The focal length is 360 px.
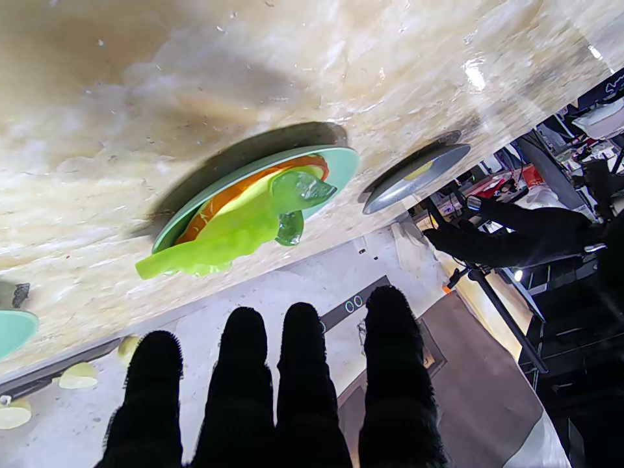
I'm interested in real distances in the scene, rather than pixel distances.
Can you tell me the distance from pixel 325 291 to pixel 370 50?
2.371 ft

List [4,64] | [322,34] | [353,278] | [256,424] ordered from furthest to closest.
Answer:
[353,278], [322,34], [4,64], [256,424]

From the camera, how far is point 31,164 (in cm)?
15.0

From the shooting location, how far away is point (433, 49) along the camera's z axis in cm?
22.8

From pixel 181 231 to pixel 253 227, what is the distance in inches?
1.99

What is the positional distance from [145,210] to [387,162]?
0.948 feet

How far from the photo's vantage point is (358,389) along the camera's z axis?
31.84 inches

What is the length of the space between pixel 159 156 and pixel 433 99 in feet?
0.773

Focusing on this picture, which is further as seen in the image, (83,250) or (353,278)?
(353,278)

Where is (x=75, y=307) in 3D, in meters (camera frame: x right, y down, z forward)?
(-0.230, 0.072, 0.350)

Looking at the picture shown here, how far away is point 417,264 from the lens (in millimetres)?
1147

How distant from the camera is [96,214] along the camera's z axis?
0.212 metres

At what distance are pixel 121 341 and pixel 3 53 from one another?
0.533 meters

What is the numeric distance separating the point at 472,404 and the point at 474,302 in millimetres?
345

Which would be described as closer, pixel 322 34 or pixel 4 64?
pixel 4 64

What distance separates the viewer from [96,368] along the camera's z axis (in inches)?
20.21

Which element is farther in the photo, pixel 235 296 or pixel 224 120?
pixel 235 296

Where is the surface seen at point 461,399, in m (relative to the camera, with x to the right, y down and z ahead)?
(0.412, 0.455, 0.962)

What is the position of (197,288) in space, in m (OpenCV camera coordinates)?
(-0.177, 0.085, 0.557)

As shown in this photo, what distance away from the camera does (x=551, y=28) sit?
0.955 feet

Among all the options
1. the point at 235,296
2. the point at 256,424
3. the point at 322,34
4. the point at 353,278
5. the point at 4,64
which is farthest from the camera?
the point at 353,278

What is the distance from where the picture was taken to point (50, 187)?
6.69 inches

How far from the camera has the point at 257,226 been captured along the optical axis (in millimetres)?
265
